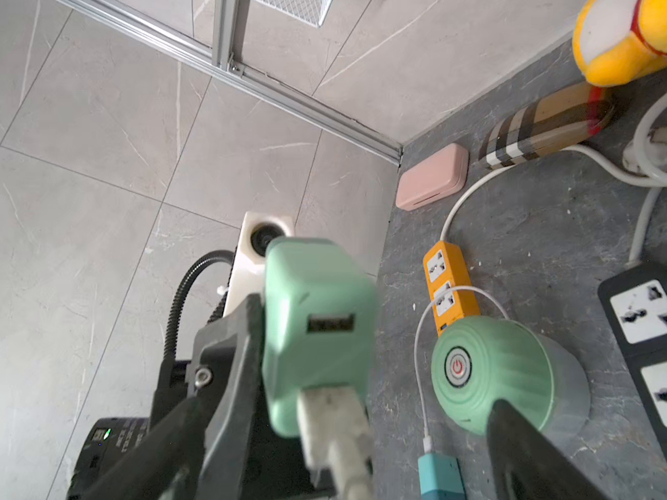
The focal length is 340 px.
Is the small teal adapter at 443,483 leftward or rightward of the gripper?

right

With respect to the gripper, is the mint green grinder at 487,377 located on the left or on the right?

right

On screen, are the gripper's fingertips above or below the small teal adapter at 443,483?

Above.

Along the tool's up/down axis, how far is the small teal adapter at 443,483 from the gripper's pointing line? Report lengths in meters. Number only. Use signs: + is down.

0.301

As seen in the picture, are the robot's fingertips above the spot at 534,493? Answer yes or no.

Yes.

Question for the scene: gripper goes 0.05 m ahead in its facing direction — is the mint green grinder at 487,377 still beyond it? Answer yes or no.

Yes.

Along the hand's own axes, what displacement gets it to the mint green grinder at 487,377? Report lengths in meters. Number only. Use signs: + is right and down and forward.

(0.098, 0.118, 0.111)

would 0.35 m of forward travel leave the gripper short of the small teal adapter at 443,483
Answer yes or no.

No.

